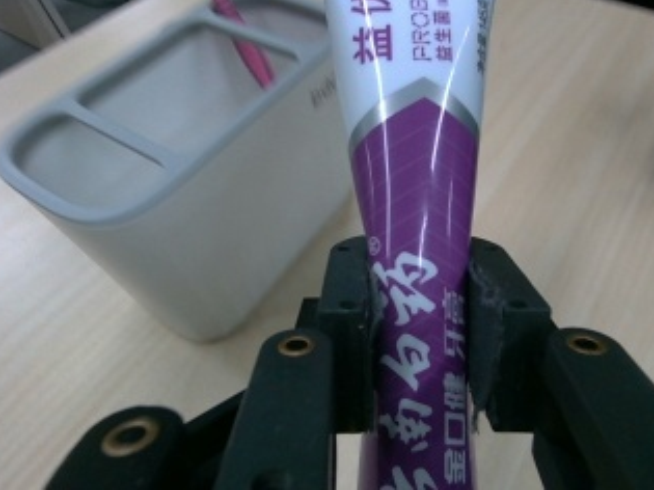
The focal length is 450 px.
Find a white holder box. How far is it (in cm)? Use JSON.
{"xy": [177, 162], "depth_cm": 15.7}
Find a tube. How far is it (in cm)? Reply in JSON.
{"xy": [410, 36], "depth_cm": 8.0}
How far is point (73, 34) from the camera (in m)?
1.555
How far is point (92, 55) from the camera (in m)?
0.400
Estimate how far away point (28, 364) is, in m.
0.234
